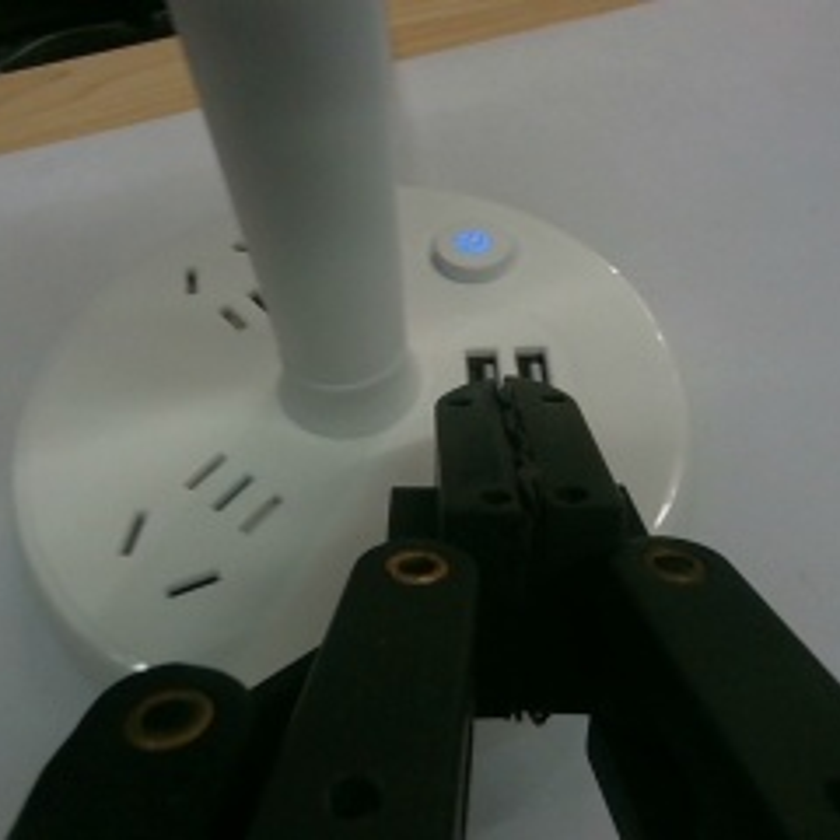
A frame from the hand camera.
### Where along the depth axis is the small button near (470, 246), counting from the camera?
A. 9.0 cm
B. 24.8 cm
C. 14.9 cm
C.

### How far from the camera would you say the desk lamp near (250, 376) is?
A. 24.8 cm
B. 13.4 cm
B.

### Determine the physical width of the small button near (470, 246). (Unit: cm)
1.6 cm

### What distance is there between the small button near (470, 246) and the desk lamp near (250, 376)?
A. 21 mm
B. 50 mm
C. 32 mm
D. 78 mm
B.

